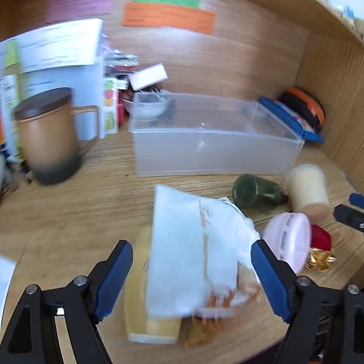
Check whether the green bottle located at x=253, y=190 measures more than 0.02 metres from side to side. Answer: Yes
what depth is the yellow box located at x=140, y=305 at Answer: Looking through the camera, the yellow box located at x=140, y=305 is about 0.125 metres away.
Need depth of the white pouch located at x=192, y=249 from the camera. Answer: The camera sees the white pouch located at x=192, y=249 at a depth of 0.134 metres.
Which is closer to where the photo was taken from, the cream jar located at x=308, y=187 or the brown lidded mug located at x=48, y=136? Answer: Of the cream jar located at x=308, y=187 and the brown lidded mug located at x=48, y=136, the shallower in depth is the brown lidded mug.
